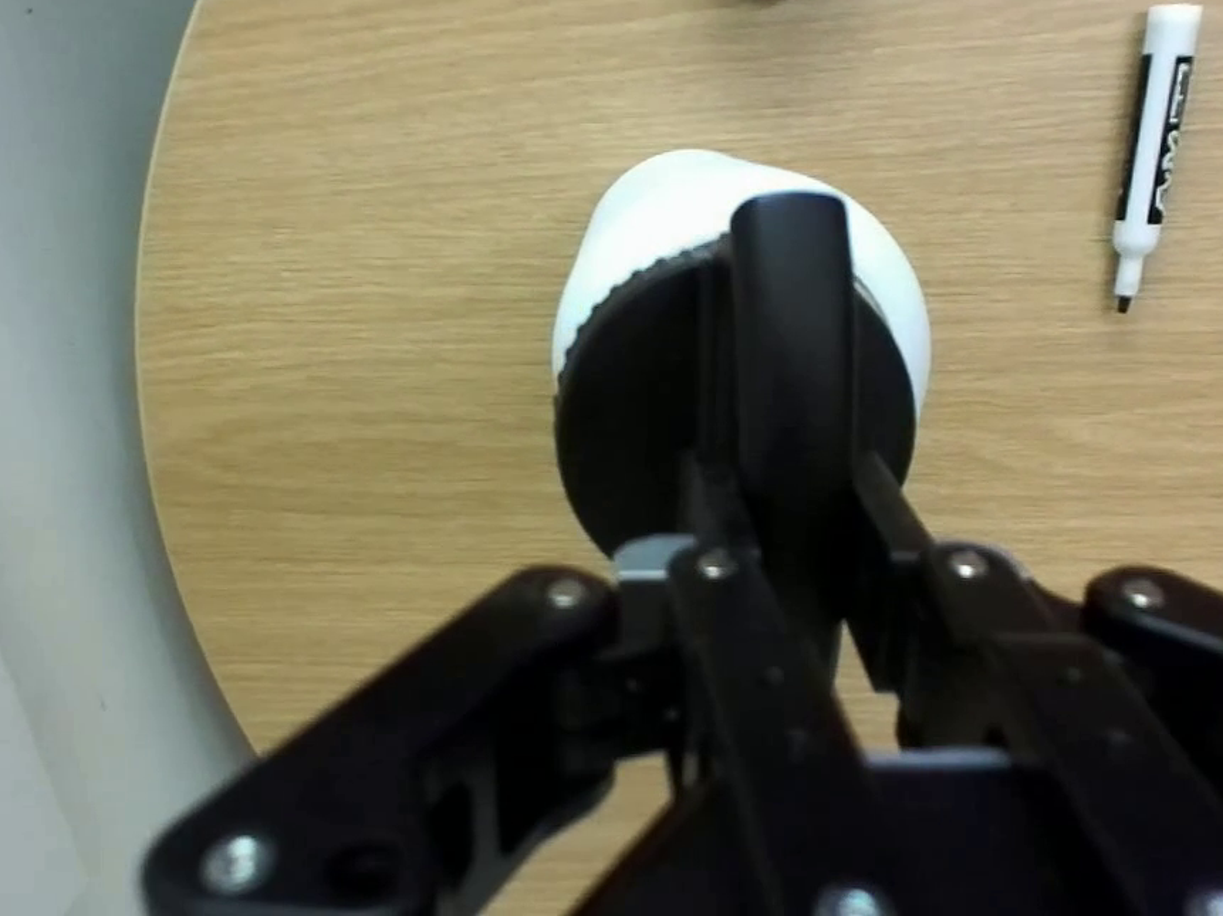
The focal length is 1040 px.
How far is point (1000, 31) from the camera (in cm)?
40.6
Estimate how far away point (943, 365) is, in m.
0.441
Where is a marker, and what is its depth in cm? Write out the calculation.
Position in the image: (1169, 44)
Opposite edges: (1127, 311), (1176, 4)
Span in pixels = sqrt((1176 - 1127)**2 + (311 - 4)**2) = 311 px
Real span ~ 11.7 cm
Distance = focal length * real span / span in pixels = 1040 * 11.7 / 311 = 39.1 cm
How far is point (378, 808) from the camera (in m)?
0.088
